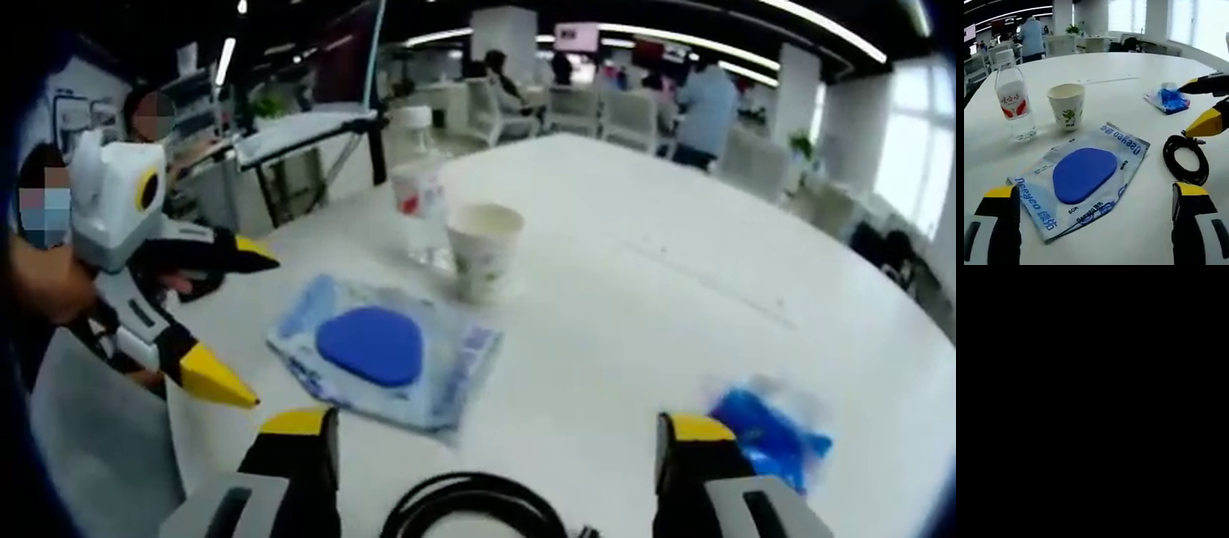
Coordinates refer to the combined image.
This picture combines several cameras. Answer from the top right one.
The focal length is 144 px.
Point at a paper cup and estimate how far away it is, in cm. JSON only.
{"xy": [1066, 104], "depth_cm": 24.8}
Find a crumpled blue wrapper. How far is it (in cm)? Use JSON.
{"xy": [1169, 98], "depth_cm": 37.9}
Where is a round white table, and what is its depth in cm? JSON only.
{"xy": [1118, 88], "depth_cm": 47.0}
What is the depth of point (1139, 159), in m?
0.23
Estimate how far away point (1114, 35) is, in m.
3.66
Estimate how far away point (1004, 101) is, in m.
0.20
